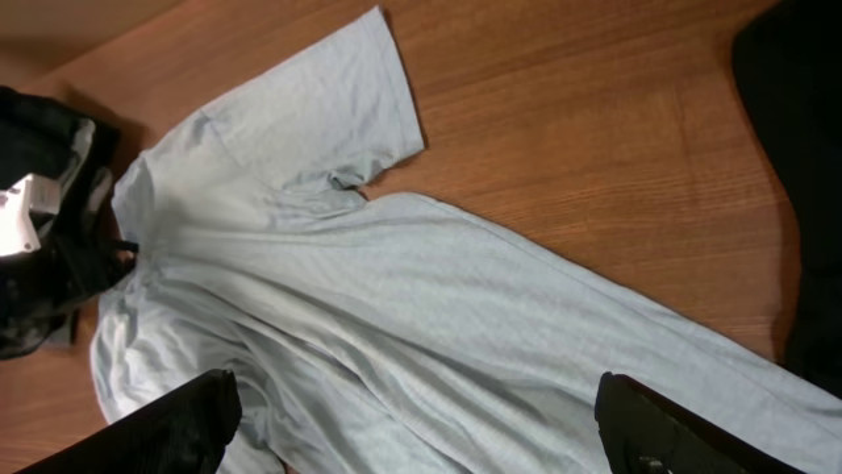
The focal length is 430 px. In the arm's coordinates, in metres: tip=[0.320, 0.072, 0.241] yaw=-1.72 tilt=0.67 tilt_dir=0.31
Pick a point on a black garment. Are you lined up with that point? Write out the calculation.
Black garment: pixel (787, 46)
Going straight down, the gripper lands at: (526, 330)
Offset right in the image ~ 0.181 m
Offset up in the image ~ 0.194 m
Image right, in the arm's axes = (cos(yaw), sin(yaw)) = (cos(-1.72), sin(-1.72)) = (-0.149, -0.989)
Image up, in the arm's axes = (-sin(yaw), cos(yaw)) = (0.989, -0.149)
Move = offset right * image right + offset up * image up = 0.181 * (-0.149, -0.989) + 0.194 * (0.989, -0.149) = (0.165, -0.208) m
Goal = tip + move = (0.320, 0.072) + (0.165, -0.208) = (0.485, -0.136) m
Distance to move = sqrt(0.165**2 + (-0.208)**2) = 0.265 m
Lined up (within 0.02 m)? 0.265 >= 0.02, so no
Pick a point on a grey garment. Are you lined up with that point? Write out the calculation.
Grey garment: pixel (419, 341)
Going straight down, the gripper lands at: (526, 330)
Offset right in the image ~ -0.088 m
Offset up in the image ~ -0.011 m
Image right, in the arm's axes = (cos(yaw), sin(yaw)) = (cos(-1.72), sin(-1.72)) = (-0.149, -0.989)
Image up, in the arm's axes = (-sin(yaw), cos(yaw)) = (0.989, -0.149)
Move = offset right * image right + offset up * image up = -0.088 * (-0.149, -0.989) + (-0.011) * (0.989, -0.149) = (0.002, 0.089) m
Goal = tip + move = (0.320, 0.072) + (0.002, 0.089) = (0.322, 0.161) m
Distance to move = sqrt(0.002**2 + 0.089**2) = 0.089 m
Lined up (within 0.02 m)? 0.089 >= 0.02, so no
